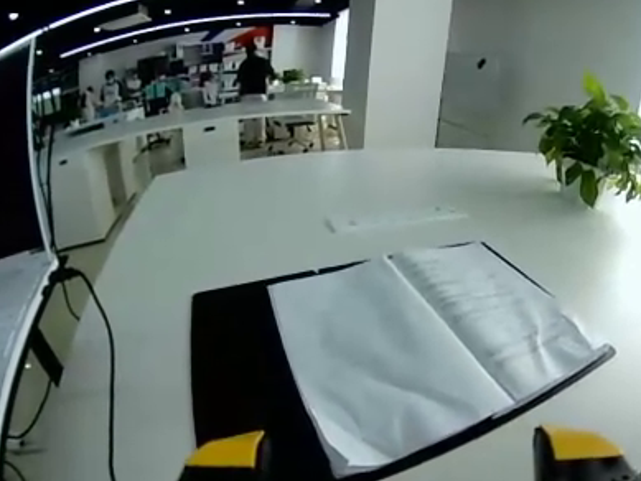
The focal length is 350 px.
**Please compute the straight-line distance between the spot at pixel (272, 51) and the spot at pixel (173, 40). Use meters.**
The spot at pixel (272, 51) and the spot at pixel (173, 40) sit about 2.11 m from each other.

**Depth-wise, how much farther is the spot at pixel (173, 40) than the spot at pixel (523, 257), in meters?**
The depth gap between the spot at pixel (523, 257) and the farther spot at pixel (173, 40) is 5.16 m.

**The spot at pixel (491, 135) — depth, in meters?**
In this image, the depth of the spot at pixel (491, 135) is roughly 3.06 m.

